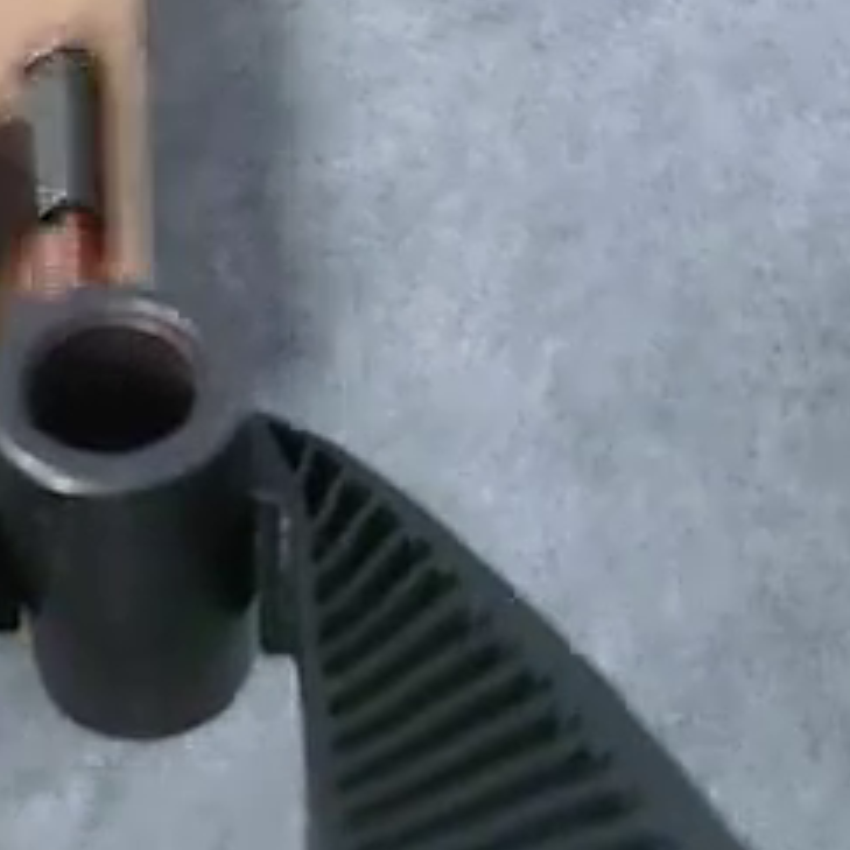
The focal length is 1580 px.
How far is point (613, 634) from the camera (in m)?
0.300
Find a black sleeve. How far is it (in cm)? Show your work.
Pixel: (113, 522)
Edge pixels: (11, 538), (257, 481)
Size in the image = sqrt((257 - 11)^2 + (538 - 481)^2) = 253 px
Physical size ≈ 1.9 cm
Depth = focal length * physical size / size in the image = 1580 * 1.9 / 253 = 11.9 cm
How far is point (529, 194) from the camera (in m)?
0.337
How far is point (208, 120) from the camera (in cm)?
34.4
